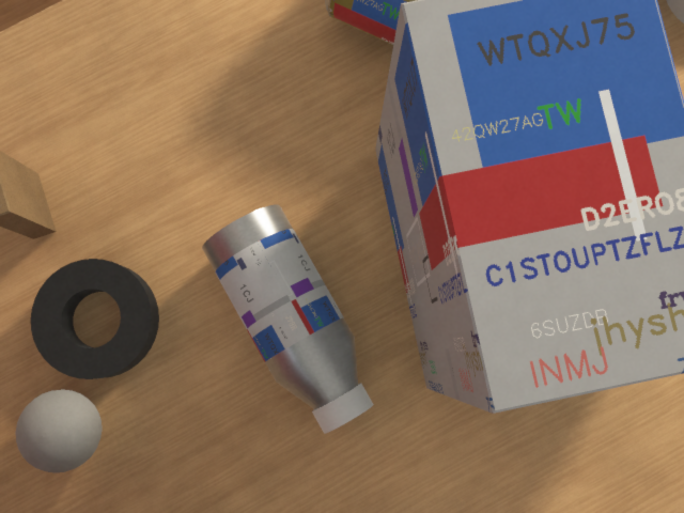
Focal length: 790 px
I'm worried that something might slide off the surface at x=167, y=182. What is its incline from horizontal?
0 deg.
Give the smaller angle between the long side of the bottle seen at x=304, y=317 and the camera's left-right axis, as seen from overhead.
60 deg.
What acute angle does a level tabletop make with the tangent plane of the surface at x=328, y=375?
26 deg.
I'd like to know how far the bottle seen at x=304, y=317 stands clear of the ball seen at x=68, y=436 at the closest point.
0.09 m.
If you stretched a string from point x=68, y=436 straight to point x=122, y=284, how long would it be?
0.08 m.
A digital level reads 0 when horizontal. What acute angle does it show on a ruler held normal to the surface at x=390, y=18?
28 deg.
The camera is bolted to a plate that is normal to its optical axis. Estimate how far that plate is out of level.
7 deg.
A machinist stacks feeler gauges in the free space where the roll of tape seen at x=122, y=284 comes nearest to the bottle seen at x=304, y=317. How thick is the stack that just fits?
0.04 m.
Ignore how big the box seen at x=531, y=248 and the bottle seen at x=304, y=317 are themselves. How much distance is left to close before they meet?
0.03 m.
